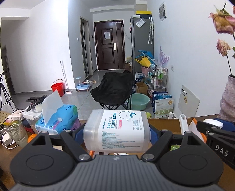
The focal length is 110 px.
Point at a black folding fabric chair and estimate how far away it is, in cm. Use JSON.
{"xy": [113, 87], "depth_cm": 159.9}
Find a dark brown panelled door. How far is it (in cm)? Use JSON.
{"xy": [109, 44], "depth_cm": 401.8}
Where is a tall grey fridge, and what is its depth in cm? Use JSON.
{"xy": [141, 44], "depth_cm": 245.7}
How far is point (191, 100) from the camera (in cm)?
100.4
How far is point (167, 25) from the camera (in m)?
1.420
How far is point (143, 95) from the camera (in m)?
1.902
